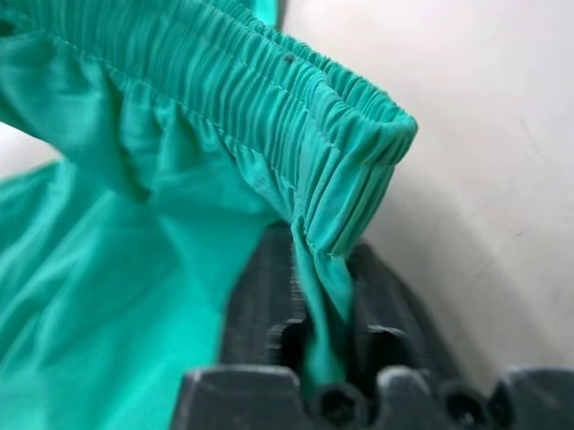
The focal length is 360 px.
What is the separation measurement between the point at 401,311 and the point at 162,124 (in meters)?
0.072

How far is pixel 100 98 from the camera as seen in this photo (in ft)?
0.303

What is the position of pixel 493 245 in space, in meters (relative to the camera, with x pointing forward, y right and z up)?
(0.097, 0.058, -0.010)

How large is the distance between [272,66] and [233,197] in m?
0.034

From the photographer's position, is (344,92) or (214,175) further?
(214,175)

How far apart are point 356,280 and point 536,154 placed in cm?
8.1

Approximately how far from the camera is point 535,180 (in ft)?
0.333

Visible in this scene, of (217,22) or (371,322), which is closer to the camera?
(371,322)

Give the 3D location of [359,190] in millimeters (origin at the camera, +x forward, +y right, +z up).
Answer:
(61, 13, 4)

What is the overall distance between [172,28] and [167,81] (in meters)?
0.012

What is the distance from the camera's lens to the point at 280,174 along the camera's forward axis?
3.16 inches

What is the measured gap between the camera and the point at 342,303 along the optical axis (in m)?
0.062

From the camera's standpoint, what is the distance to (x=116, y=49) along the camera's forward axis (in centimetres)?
8.7

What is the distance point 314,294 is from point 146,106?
0.215 ft

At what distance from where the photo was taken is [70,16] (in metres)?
0.085

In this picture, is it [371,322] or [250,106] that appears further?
[250,106]

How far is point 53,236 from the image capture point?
15.4cm

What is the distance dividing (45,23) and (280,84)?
6.3 cm

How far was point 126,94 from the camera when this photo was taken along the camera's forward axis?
0.092 meters

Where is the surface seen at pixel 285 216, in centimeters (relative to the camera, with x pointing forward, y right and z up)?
(8.0, 0.0, -0.1)

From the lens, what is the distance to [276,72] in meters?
0.078
